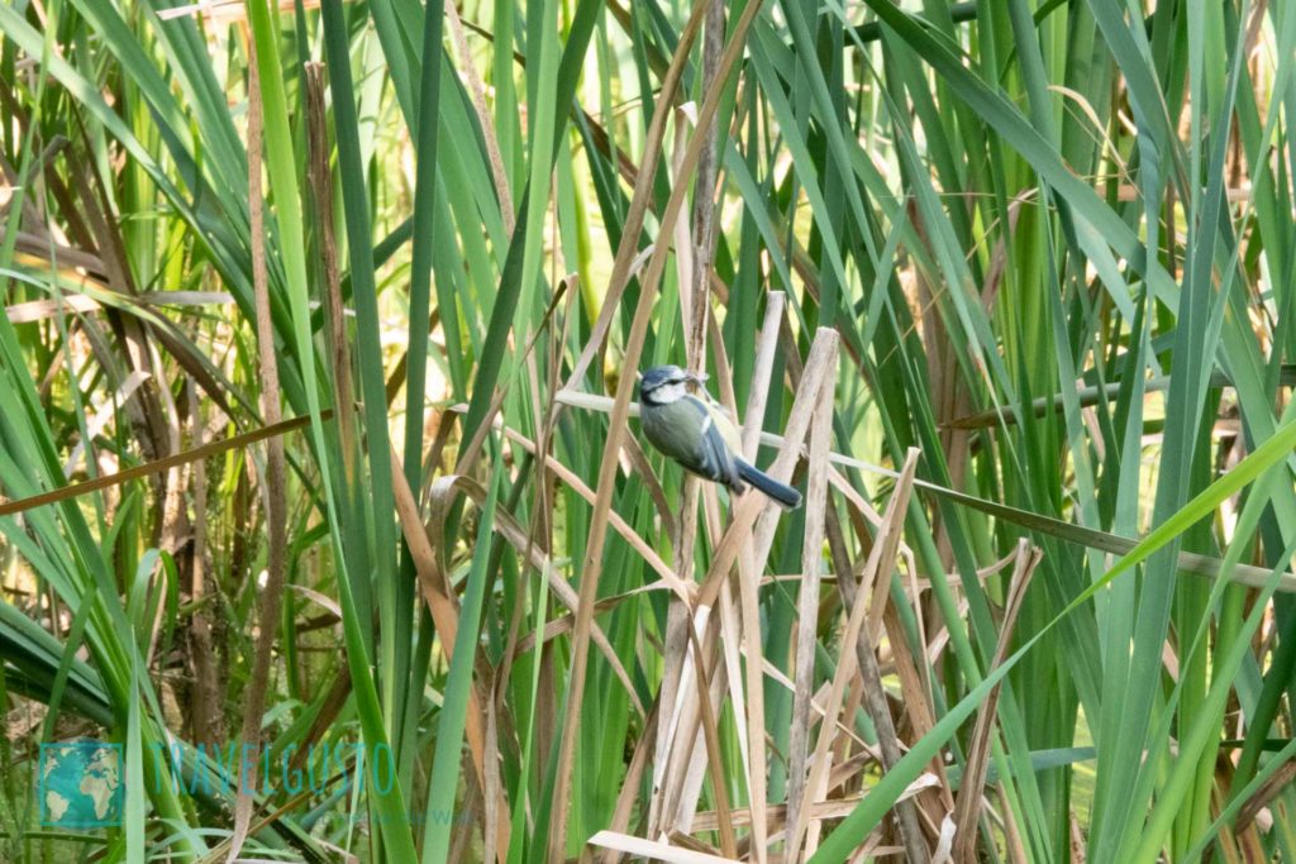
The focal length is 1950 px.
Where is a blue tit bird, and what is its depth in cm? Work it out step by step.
Pixel: (700, 434)
Endpoints: (642, 380), (790, 509)
Size in the image = √((790 - 642)² + (509 - 380)²) = 196 px
Actual size ≈ 11.0 cm
Distance = focal length · actual size / size in the image = 1950 · 11.0 / 196 = 109.4 cm
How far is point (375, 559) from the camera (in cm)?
118.7
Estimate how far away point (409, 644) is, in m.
1.183
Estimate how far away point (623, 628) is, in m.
1.252
